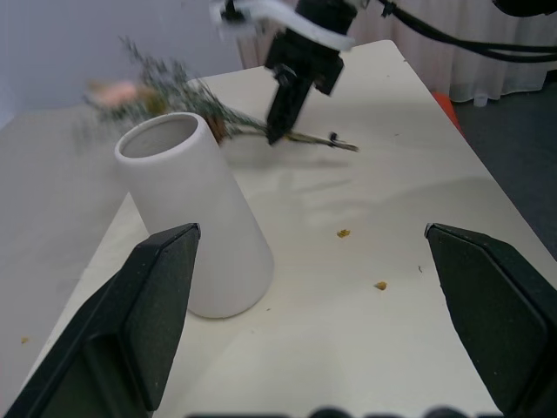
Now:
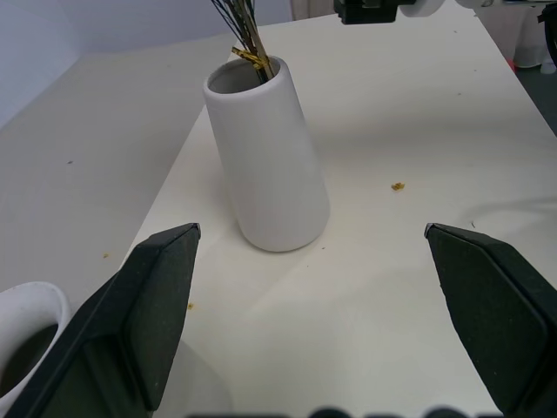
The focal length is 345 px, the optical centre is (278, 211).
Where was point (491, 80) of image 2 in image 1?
[419, 120]
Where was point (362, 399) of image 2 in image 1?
out of view
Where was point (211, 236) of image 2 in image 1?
hidden
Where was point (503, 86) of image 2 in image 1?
[430, 125]
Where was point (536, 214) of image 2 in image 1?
hidden
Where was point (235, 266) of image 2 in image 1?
hidden
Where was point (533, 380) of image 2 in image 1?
on the gripper
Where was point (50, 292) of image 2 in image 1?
out of view
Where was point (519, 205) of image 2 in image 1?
hidden
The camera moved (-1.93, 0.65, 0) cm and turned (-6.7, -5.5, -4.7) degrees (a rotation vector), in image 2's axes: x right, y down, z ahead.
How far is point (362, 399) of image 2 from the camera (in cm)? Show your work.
Match in image 1: out of view, so can't triangulate
Depth by eye ~ 19.7 cm
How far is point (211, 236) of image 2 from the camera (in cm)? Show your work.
Match in image 1: hidden, so can't triangulate
Depth by eye ~ 31.1 cm
